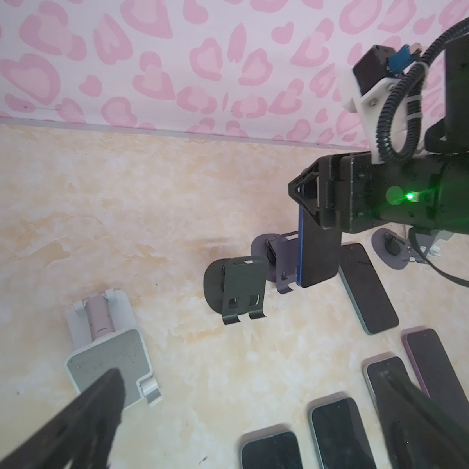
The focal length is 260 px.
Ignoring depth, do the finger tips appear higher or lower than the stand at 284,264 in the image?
The finger tips are lower in the image.

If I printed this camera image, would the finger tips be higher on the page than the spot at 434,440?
Yes.

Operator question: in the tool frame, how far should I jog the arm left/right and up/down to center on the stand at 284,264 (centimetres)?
It's 5.5 cm right and 12.3 cm down.

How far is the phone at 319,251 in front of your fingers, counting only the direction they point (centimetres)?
About 23.7 cm.

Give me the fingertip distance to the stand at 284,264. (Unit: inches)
It's 11.8 in.

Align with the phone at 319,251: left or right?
Pretty sure it's right.

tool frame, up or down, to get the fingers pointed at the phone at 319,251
You'd move down.

